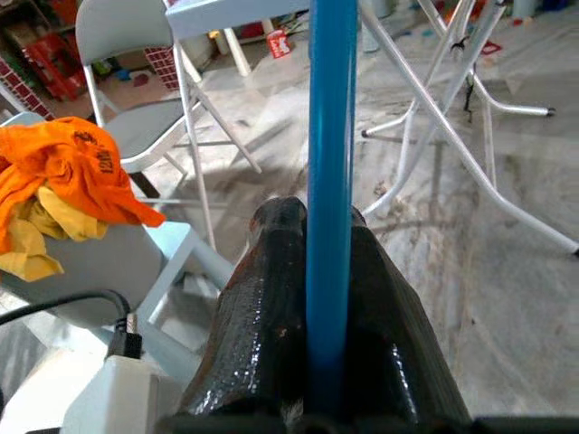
**Which of the two, the spot at pixel (444, 311) or the spot at pixel (66, 357), is further from the camera?**
The spot at pixel (66, 357)

**Which of the two, the spot at pixel (420, 236) or the spot at pixel (204, 97), is further from the camera?**
The spot at pixel (204, 97)

**depth from camera for the spot at pixel (528, 173)
Report lengths in metres.**
1.040 m

